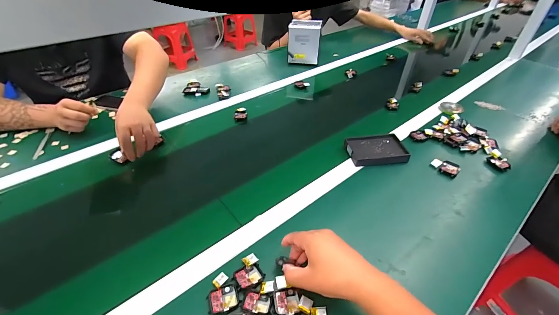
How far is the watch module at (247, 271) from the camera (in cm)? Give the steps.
Opposite edges: (241, 259), (256, 285)
Actual size ~ 4.9 cm
Size in pixels = sqrt((256 - 241)**2 + (285 - 259)**2) = 30 px
Focal length ~ 270 px
Distance = focal length * actual size / size in pixels = 270 * 4.9 / 30 = 44.1 cm
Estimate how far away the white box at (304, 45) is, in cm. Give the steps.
Opposite edges: (304, 20), (304, 64)
Actual size ~ 18.2 cm
Size in pixels = 64 - 20 = 44 px
Distance = focal length * actual size / size in pixels = 270 * 18.2 / 44 = 111.7 cm
